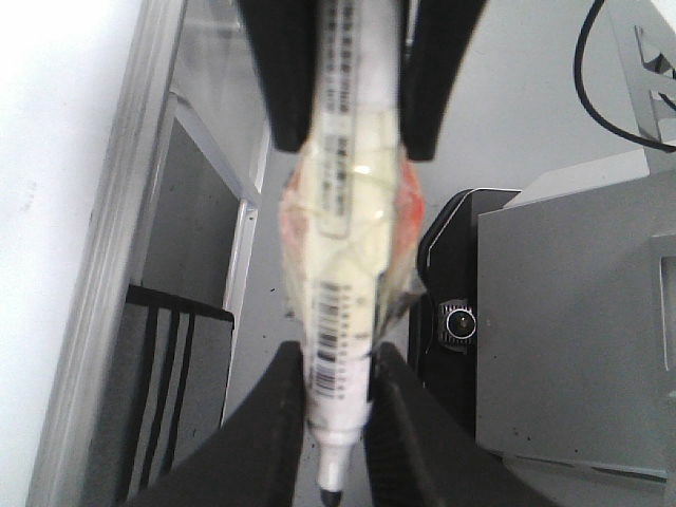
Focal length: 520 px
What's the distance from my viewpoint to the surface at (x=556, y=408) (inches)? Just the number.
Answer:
23.8
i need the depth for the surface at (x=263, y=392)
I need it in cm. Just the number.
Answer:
8.9
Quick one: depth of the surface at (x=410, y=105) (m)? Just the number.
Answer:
0.081
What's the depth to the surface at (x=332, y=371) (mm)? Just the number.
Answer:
98
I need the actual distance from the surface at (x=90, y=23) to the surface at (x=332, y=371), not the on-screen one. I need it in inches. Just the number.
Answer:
7.9
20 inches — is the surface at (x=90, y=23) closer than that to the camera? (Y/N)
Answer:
Y.
